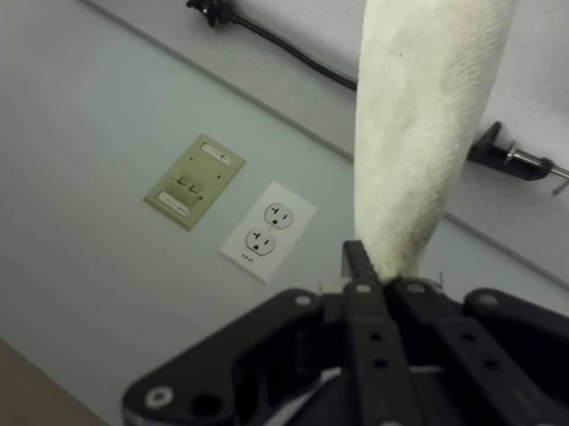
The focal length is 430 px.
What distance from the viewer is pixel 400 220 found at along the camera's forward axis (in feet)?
0.470

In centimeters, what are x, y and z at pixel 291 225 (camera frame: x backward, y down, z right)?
(-50.8, 1.4, 0.8)

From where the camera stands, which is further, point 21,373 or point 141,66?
point 141,66

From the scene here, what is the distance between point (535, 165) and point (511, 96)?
3.46 inches

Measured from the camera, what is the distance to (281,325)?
108 millimetres

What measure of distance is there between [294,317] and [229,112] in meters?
0.485

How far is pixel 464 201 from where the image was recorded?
0.529 m

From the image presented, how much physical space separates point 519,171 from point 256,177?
30.9cm

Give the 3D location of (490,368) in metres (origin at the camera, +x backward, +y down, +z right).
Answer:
(-0.088, 0.031, 0.041)

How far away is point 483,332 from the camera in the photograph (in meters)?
0.100

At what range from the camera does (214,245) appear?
49.2 cm

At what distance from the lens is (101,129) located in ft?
1.783

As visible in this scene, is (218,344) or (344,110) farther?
(344,110)

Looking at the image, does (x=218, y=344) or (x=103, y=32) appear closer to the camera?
(x=218, y=344)

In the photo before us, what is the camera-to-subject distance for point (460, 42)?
13.7 cm

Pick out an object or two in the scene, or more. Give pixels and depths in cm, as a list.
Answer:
- cloth [422,113]: 14.2 cm

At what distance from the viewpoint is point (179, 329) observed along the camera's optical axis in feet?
1.484

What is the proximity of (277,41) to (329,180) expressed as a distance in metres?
0.217
